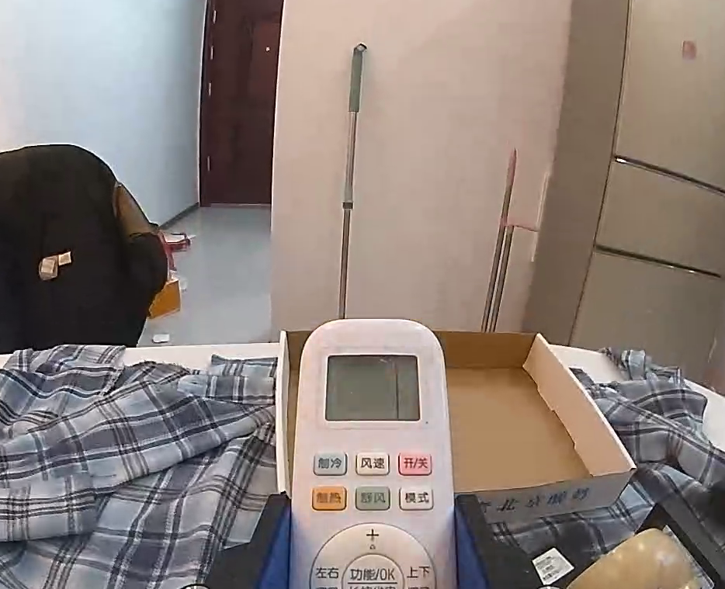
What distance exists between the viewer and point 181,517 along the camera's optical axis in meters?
0.252

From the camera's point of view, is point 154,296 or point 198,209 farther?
point 198,209

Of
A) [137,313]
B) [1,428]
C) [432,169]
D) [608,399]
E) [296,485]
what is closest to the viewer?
[296,485]

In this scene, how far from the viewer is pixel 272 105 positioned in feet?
12.919

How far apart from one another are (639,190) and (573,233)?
0.272 meters

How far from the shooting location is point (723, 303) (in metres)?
1.159

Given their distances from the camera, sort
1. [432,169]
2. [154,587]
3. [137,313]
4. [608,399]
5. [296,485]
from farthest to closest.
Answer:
[432,169] > [137,313] > [608,399] > [154,587] > [296,485]

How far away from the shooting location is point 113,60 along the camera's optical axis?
240.0 centimetres

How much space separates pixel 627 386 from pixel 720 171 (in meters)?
1.033

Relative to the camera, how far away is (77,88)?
6.837 feet

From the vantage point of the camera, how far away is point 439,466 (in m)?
0.108

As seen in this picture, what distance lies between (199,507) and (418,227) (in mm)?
1458

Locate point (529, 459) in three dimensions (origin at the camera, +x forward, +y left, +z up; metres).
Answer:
(0.331, -0.128, -0.122)

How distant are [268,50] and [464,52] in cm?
293.5

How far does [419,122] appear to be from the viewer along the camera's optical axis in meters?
1.513

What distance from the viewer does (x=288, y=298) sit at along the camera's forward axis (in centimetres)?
175.3

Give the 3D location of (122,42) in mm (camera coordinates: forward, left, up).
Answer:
(2439, 1482, 1667)

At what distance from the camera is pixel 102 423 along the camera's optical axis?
1.016 ft

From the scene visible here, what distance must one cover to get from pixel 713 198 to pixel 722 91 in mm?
311

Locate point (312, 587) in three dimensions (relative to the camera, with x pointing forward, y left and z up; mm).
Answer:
(89, 11, -63)

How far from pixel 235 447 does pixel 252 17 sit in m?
4.326

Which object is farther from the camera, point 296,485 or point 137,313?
point 137,313

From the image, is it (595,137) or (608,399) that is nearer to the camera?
(608,399)
